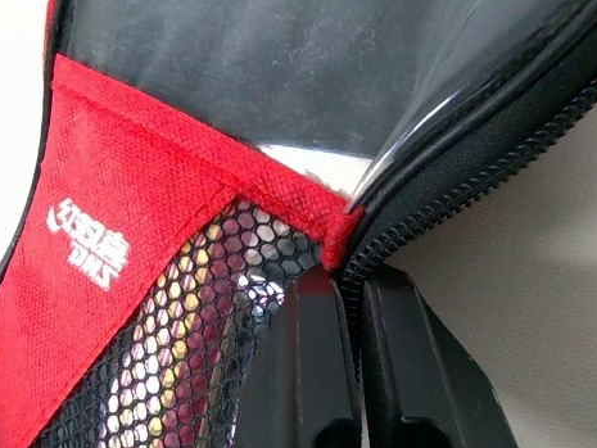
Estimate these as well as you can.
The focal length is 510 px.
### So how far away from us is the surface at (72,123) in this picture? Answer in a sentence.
The surface at (72,123) has a depth from the camera of 0.139 metres.

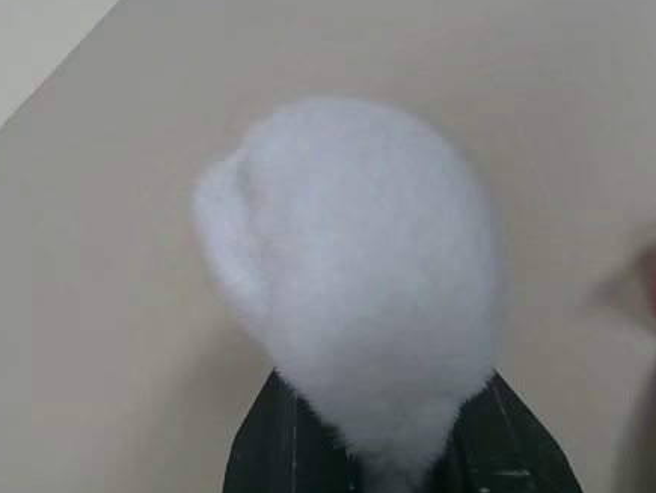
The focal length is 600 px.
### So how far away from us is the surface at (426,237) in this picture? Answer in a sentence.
The surface at (426,237) has a depth from the camera of 0.066 metres.

